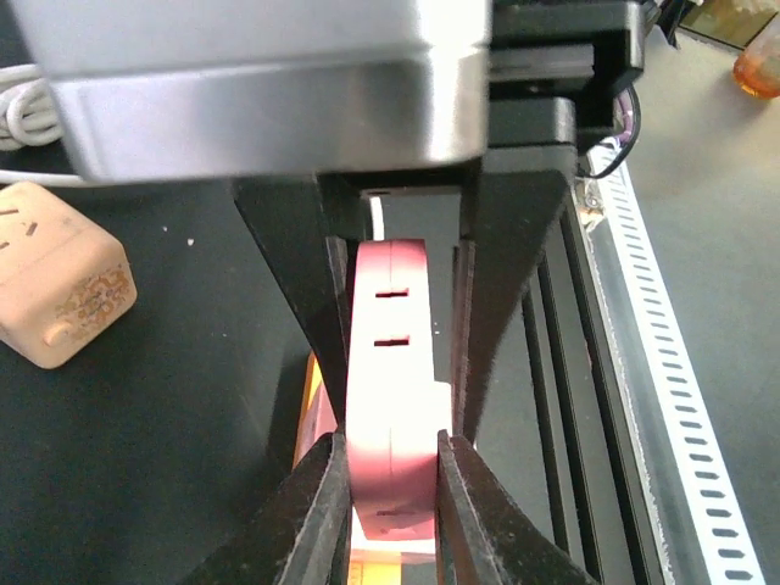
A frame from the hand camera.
Q1. In a left-right flipped copy of this picture, which side would the pink plug be on relative to the beige cube adapter, left or right?
a) right b) left
A1. b

Q2. Was the camera aimed too far right to have the beige cube adapter centred?
a) no b) yes
A2. b

Q3. If you swept your eyes down from the top edge of the picture, which of the pink plug or the beige cube adapter would you come to first?
a) the beige cube adapter b) the pink plug
A3. a

